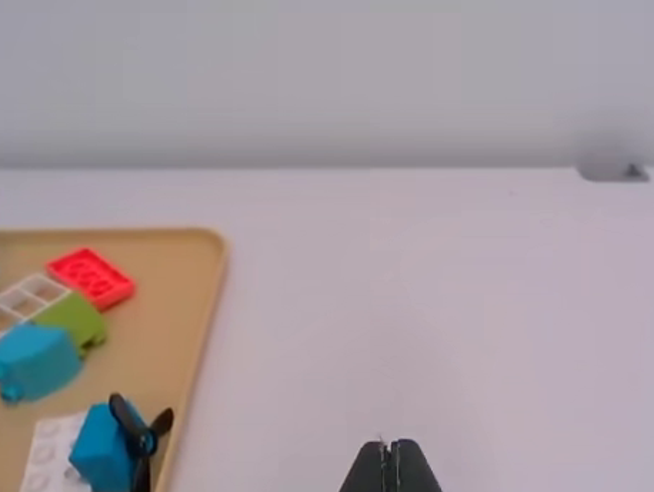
Question: farther from camera: the point at (177,333) or the black propeller near (146,445)?
A. the point at (177,333)
B. the black propeller near (146,445)
Answer: A. the point at (177,333)

Question: What's the distance from my viewpoint to the white plate near (53,466)?
A. 13 centimetres
B. 57 centimetres
C. 6 centimetres
D. 28 centimetres
Answer: D. 28 centimetres

Question: Need the closer of the point at (410,40) and the point at (3,299) to the camera.
A. the point at (410,40)
B. the point at (3,299)
Answer: B. the point at (3,299)

Question: distance camera the point at (566,152)
A. 38 centimetres
B. 56 centimetres
Answer: B. 56 centimetres

Question: Not the pixel distance, the real one: how far is the black propeller near (146,445) from the white plate near (53,466)?
A. 5 centimetres
B. 2 centimetres
C. 10 centimetres
D. 1 centimetre
Answer: A. 5 centimetres

